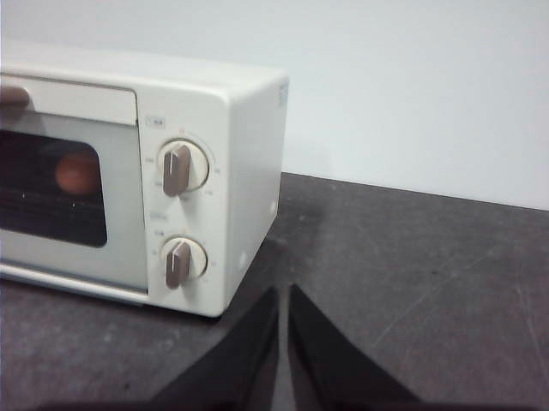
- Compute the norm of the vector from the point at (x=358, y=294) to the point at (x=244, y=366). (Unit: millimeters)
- 345 millimeters
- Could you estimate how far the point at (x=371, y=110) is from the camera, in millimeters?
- 672 millimeters
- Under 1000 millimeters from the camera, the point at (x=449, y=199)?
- yep
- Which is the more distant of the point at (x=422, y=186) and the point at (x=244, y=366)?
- the point at (x=422, y=186)
